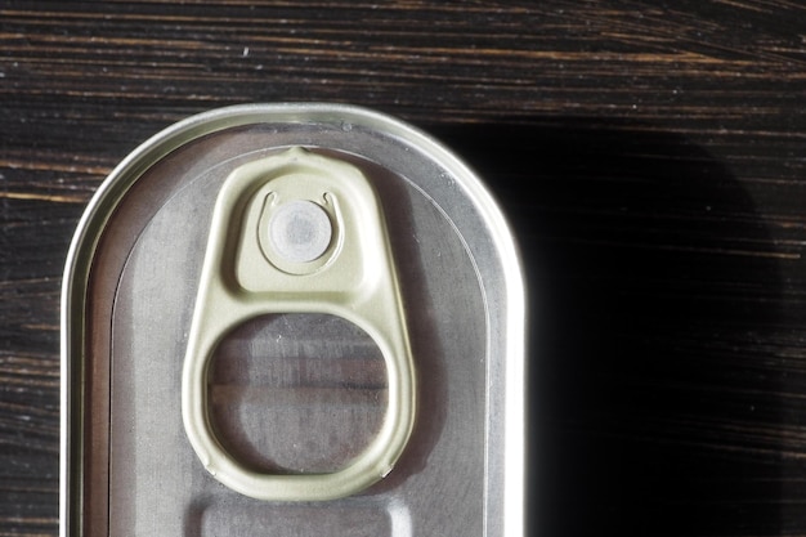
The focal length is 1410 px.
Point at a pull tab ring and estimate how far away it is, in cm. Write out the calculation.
Pixel: (298, 269)
Edges: (295, 148), (303, 499)
Size in the image = √((303 − 295)² + (499 − 148)²) = 351 px
Real size ≈ 4.0 cm
Distance = focal length × real size ÷ size in the image = 1410 × 4.0 ÷ 351 = 16.1 cm
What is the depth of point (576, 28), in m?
0.18
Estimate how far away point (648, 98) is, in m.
0.18
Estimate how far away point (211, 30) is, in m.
0.18
